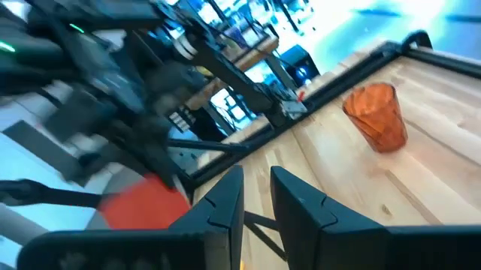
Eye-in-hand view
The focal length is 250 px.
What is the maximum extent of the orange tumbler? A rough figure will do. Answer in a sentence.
Lengthwise, the orange tumbler comes in at around 13 cm.

